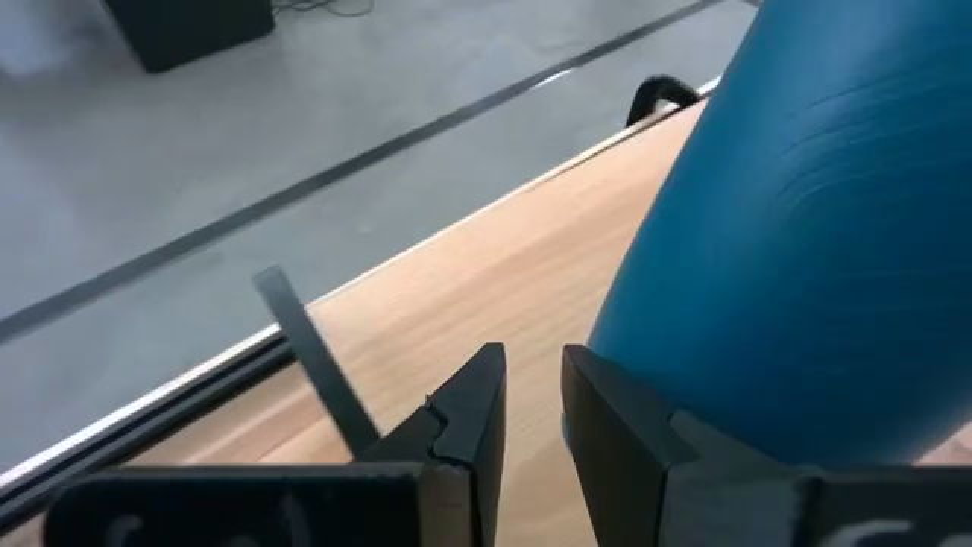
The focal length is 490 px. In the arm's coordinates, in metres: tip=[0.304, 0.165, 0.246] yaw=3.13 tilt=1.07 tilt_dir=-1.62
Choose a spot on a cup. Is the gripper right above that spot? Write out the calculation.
Cup: pixel (805, 260)
Going straight down, the gripper lands at: (503, 495)
Offset right in the picture ≈ 0.037 m
Offset up in the picture ≈ -0.007 m, after correcting for the viewing angle (in raw pixels, the point is above the landing spot)
Picture right, in the arm's axes = (cos(yaw), sin(yaw)) = (cos(3.13), sin(3.13)) = (-1.000, 0.012)
Picture up, in the arm's axes = (-sin(yaw), cos(yaw)) = (-0.012, -1.000)
Move = offset right × picture right + offset up × picture up = 0.037 × (-1.000, 0.012) + (-0.007) × (-0.012, -1.000) = (-0.037, 0.007) m
Target = tip + move = (0.304, 0.165) + (-0.037, 0.007) = (0.267, 0.172) m
Distance to move = √((-0.037)² + 0.007²) = 0.038 m
Lined up (within 0.02 m)? 0.038 ≥ 0.02, so no
